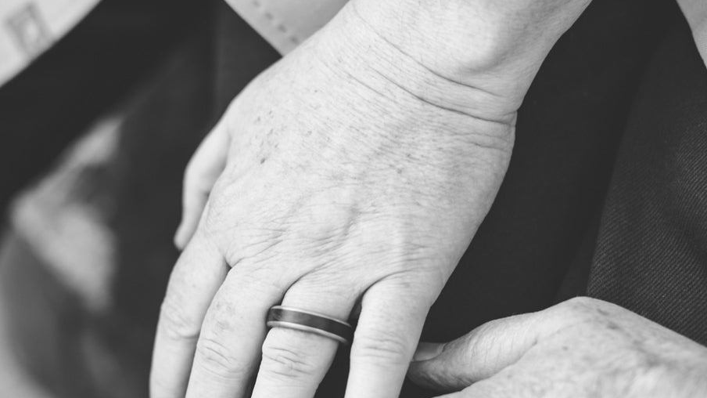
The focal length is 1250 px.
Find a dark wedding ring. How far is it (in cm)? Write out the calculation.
Location: (310, 323)
Edges: (267, 312), (351, 333)
Apparent size = sqrt((351 - 267)**2 + (333 - 312)**2) = 87 px
True size ~ 2.3 cm
Depth = focal length * true size / apparent size = 1250 * 2.3 / 87 = 33.0 cm
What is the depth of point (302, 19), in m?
0.386
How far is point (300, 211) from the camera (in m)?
0.342
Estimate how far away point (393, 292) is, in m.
0.333
